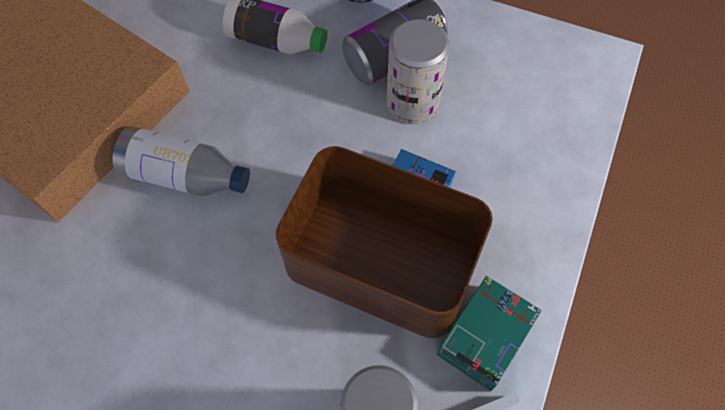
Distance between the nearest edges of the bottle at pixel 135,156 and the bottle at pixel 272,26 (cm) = 16.3
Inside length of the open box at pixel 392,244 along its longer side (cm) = 19.2
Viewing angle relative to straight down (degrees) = 25
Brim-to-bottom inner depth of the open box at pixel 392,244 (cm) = 8.9
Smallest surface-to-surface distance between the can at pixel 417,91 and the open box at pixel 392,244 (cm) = 10.7
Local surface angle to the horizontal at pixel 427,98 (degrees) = 90
